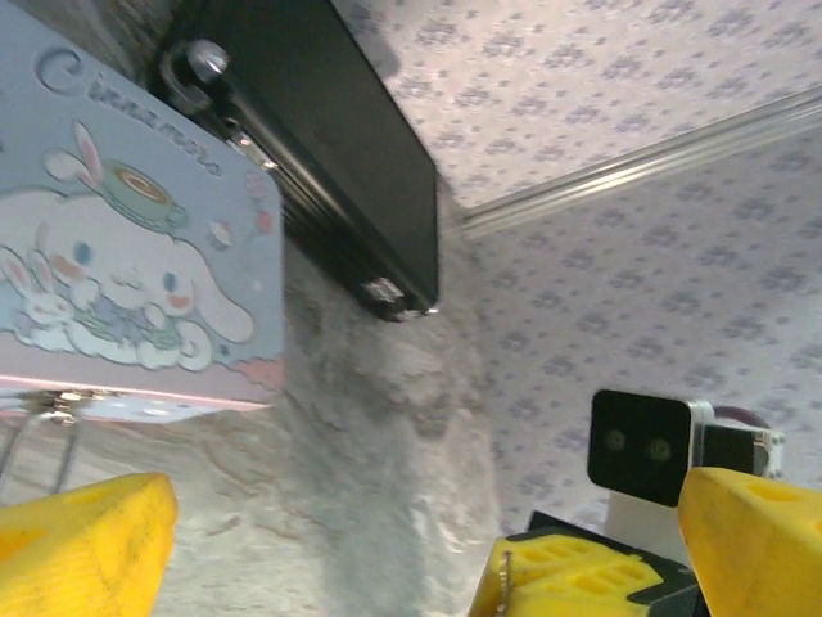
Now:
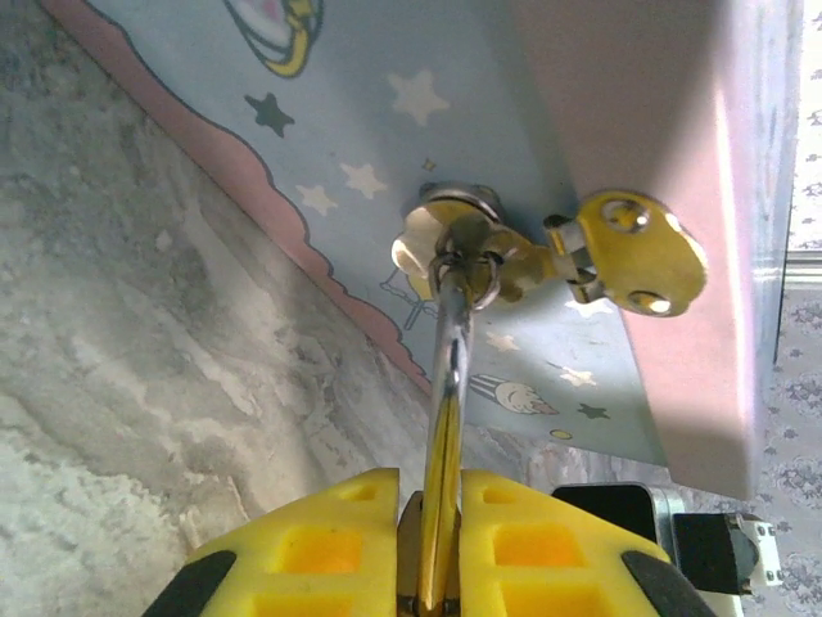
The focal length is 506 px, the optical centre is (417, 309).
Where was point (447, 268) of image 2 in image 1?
out of view
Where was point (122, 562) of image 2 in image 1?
out of view
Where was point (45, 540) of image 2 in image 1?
out of view
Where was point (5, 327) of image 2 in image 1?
out of view
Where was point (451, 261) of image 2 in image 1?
out of view
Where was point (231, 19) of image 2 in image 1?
out of view
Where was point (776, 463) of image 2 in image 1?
[538, 360]
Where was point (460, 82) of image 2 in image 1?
out of view
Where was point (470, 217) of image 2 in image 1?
out of view
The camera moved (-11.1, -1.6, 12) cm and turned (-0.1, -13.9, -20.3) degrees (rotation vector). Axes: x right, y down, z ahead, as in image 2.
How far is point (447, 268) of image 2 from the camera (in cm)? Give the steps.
Match in image 1: out of view, so can't triangulate
Depth ≈ 7.3 cm
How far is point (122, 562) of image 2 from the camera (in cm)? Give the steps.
Match in image 1: out of view, so can't triangulate
Depth ≈ 7.6 cm
